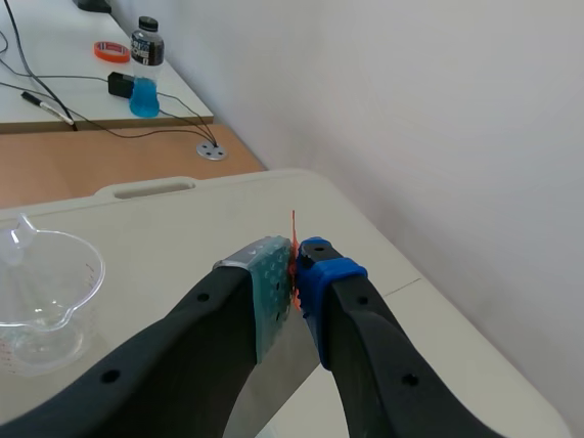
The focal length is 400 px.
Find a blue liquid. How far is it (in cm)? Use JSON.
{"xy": [144, 104], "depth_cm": 97.1}
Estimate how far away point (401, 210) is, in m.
0.749
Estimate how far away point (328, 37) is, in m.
0.769
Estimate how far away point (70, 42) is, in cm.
110.4
